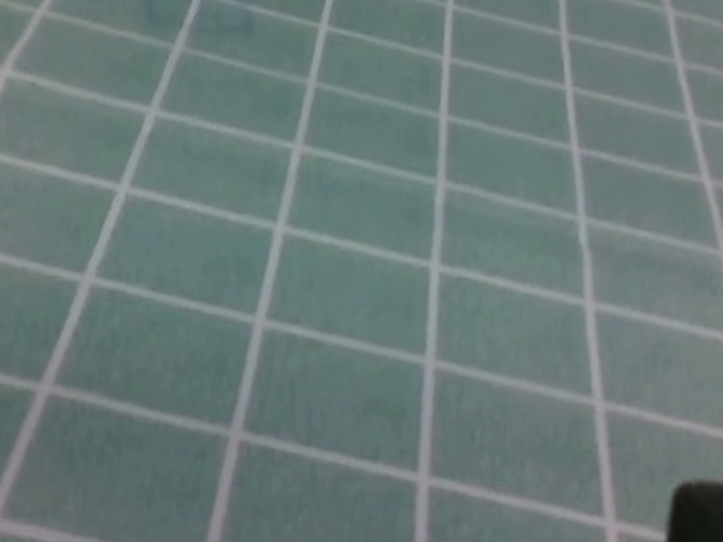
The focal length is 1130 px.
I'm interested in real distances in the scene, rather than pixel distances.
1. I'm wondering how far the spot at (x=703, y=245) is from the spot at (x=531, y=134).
7.1 centimeters
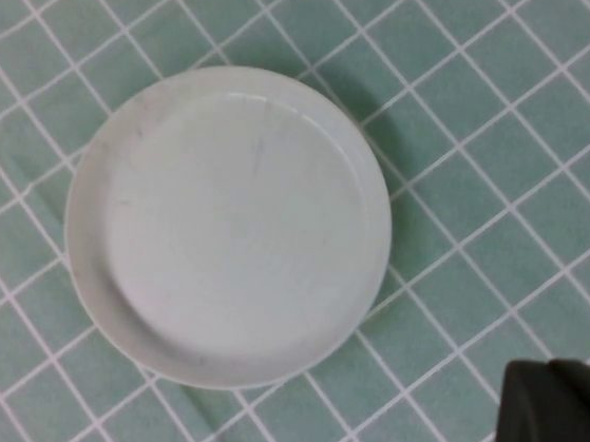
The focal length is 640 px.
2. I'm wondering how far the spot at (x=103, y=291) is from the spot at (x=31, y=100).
14.0 centimeters
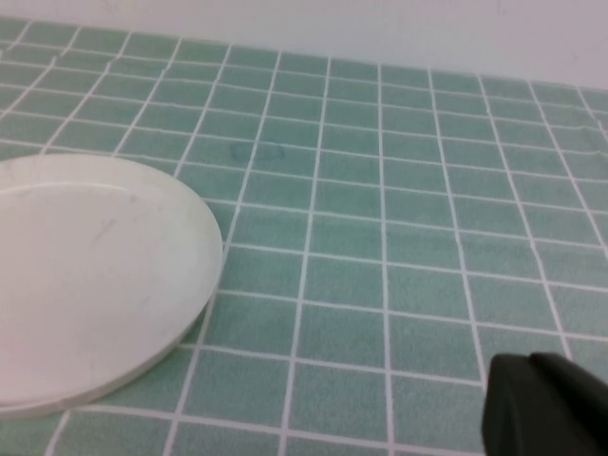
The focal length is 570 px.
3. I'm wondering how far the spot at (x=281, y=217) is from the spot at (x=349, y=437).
16.0 centimeters
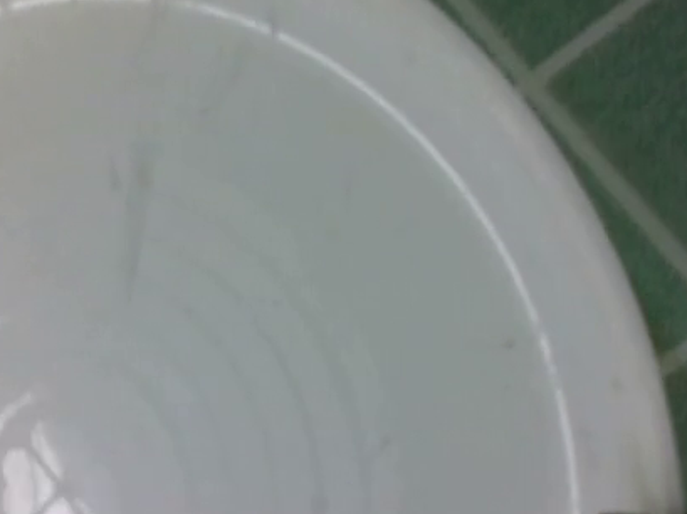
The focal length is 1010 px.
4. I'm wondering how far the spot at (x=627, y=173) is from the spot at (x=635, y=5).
2.8 centimeters
